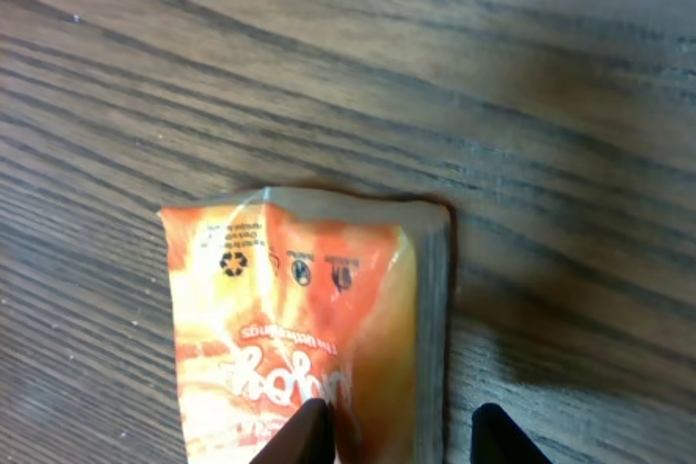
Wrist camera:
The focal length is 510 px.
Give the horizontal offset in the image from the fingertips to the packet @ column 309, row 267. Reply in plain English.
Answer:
My estimate is 1.8 cm left.
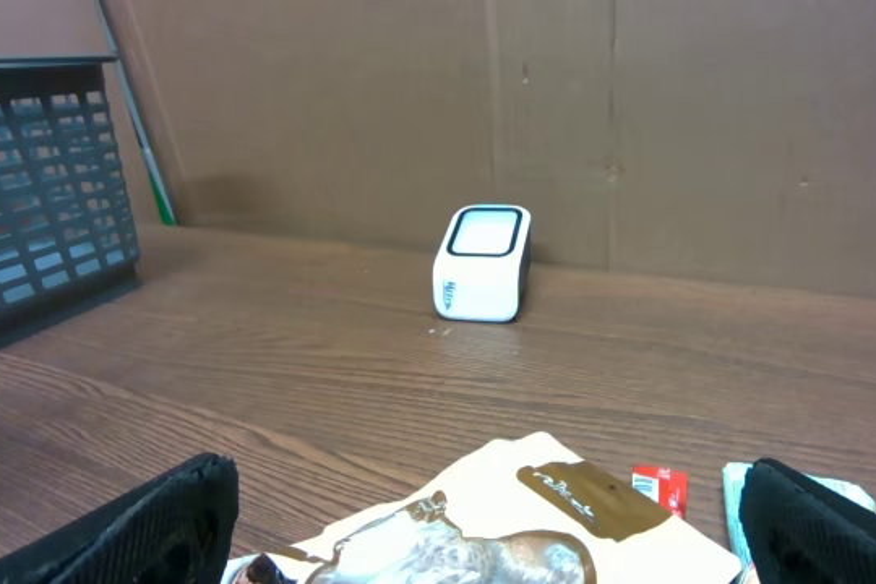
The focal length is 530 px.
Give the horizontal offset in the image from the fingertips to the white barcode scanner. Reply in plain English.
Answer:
My estimate is 1.4 cm left.
